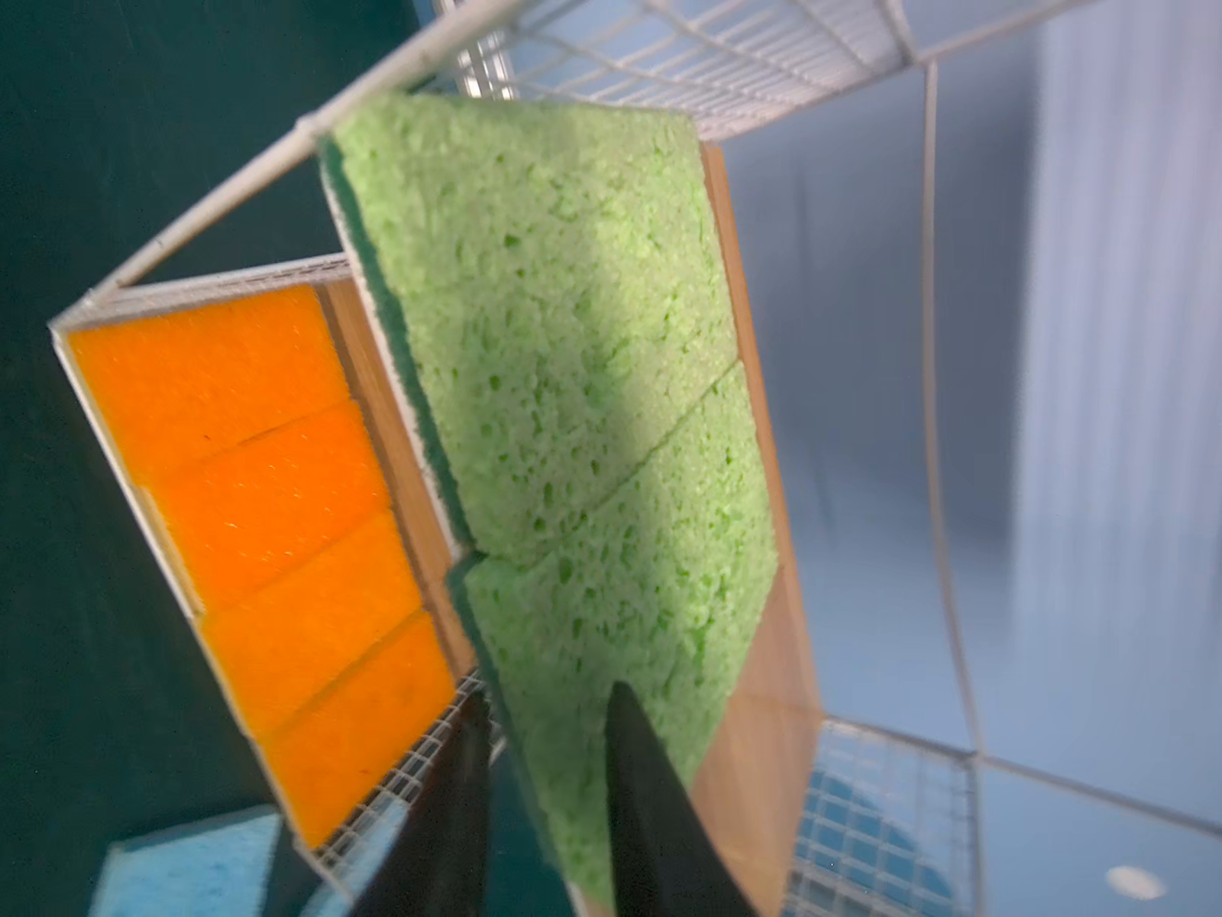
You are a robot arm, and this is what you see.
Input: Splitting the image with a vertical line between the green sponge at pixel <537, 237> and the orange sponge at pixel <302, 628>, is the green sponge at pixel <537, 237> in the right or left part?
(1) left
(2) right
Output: (2)
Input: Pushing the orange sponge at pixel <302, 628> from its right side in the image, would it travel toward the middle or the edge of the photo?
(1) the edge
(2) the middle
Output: (1)
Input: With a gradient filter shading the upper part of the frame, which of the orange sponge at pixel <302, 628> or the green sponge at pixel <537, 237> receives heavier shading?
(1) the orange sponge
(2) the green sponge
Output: (2)
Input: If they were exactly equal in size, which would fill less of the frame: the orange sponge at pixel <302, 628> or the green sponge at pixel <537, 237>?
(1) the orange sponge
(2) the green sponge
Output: (1)
